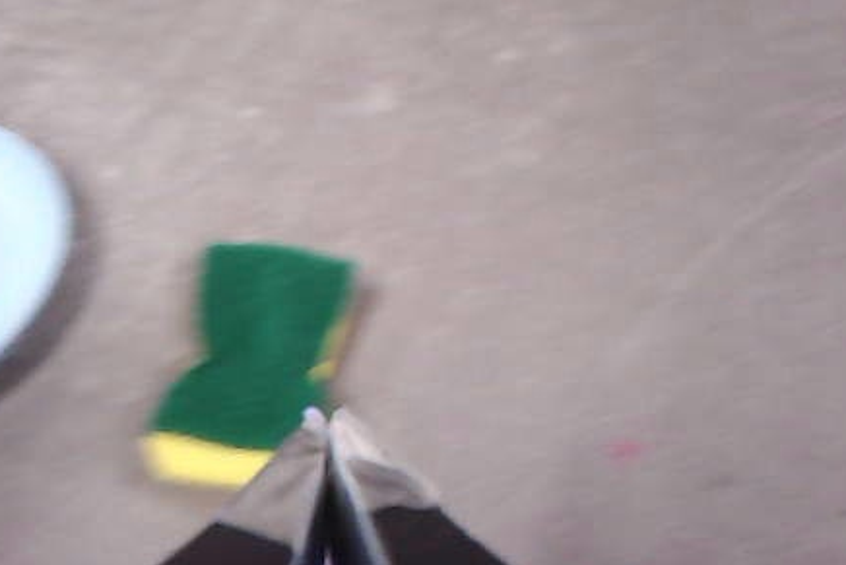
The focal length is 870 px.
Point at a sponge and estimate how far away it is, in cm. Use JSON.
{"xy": [272, 301], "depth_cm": 36.0}
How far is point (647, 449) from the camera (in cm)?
35.5
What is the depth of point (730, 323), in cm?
39.7
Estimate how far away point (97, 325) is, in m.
0.399
